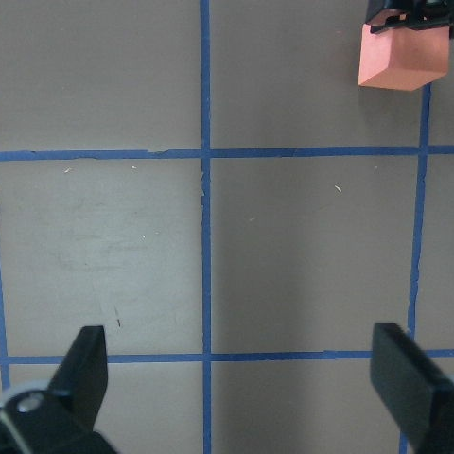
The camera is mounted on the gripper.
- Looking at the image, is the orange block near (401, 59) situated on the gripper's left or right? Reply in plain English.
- To reach the orange block near (401, 59), the hand has to go right.
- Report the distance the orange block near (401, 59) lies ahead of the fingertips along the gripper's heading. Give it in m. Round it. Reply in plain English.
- Ignoring sideways offset, the orange block near (401, 59) is ahead of the fingertips along the gripper's pointing direction by 0.28 m.
